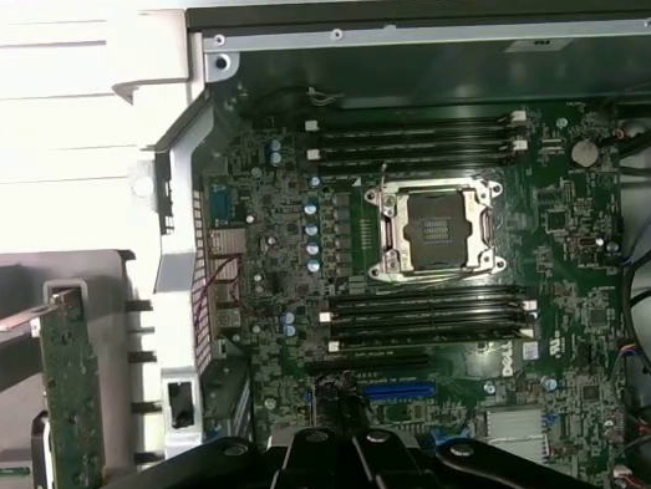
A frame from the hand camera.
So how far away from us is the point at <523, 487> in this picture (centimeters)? 8.9 centimeters
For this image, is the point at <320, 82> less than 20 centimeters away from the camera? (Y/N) N
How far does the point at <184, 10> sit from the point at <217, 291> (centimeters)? 18.7 centimeters
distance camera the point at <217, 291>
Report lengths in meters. 0.337 meters
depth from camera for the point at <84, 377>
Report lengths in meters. 0.330 meters
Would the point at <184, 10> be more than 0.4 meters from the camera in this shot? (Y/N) N
